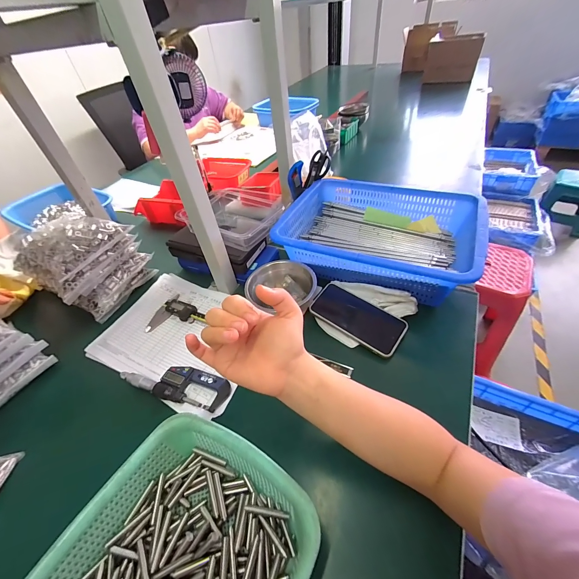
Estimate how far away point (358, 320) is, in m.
0.476
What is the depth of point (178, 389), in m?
0.435
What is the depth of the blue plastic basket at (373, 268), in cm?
55.5
